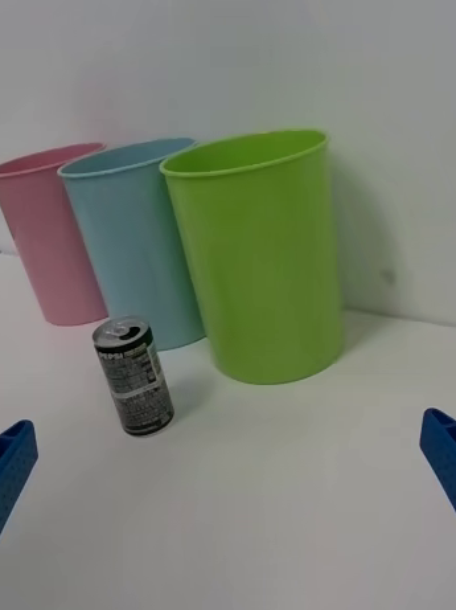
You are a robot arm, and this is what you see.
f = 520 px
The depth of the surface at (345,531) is 0.365 metres.
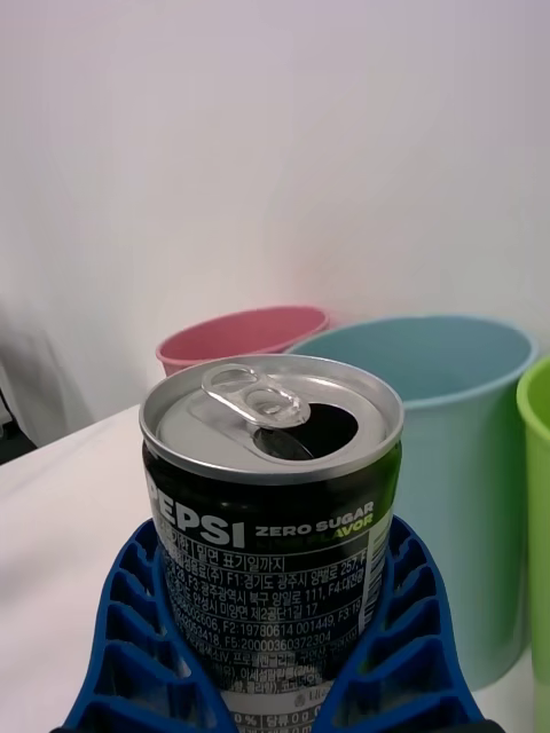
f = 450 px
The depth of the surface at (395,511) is 0.256 metres.
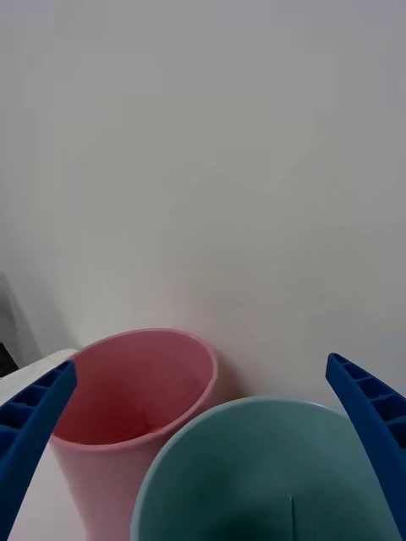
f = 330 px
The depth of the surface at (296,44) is 0.192 metres.
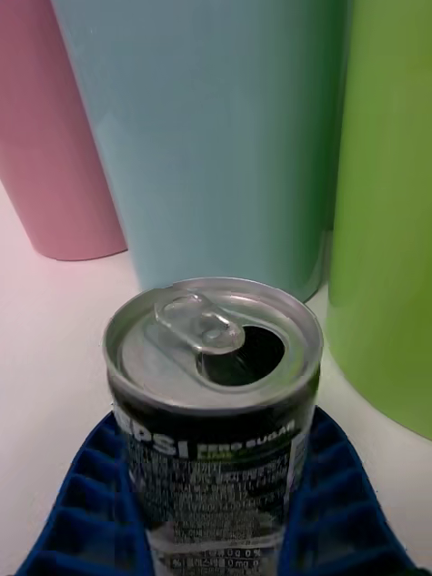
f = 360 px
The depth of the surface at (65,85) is 0.250 metres.
